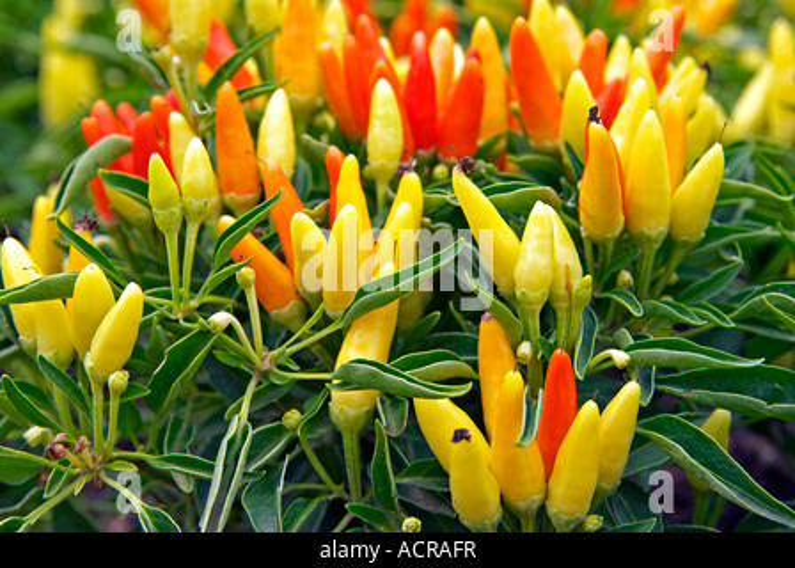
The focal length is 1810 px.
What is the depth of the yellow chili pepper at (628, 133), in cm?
40.1
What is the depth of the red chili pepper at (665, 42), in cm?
43.1
